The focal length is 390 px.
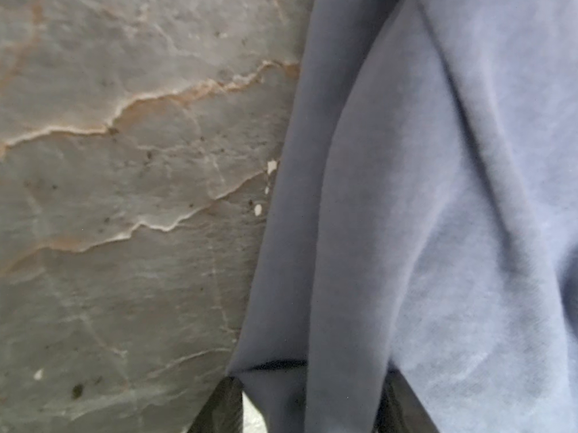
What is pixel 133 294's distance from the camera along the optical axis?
83 mm

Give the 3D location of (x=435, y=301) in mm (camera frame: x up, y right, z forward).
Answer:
(-20, 37, 96)

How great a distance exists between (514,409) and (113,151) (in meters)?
0.125

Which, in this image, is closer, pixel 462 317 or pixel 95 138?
pixel 95 138

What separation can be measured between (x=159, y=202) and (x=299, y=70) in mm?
39

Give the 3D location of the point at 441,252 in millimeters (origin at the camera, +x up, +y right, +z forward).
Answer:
(-8, 37, 92)

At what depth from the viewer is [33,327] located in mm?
77

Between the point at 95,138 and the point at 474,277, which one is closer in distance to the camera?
the point at 95,138

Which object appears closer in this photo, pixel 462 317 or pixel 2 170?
pixel 2 170

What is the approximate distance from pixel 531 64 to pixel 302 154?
0.169 feet

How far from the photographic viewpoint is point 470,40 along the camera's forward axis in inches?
2.84

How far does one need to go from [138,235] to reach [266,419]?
0.160ft

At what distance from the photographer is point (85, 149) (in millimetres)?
72

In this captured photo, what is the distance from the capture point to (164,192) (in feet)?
0.261

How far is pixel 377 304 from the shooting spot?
3.30 inches

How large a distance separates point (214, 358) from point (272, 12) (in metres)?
0.074

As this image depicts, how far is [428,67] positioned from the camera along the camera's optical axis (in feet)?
0.245

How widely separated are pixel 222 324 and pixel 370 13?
0.074 meters

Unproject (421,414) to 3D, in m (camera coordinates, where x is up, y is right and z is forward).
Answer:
(-0.038, 0.028, 0.081)

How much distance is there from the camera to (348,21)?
79mm

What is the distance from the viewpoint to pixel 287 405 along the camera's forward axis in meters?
0.091
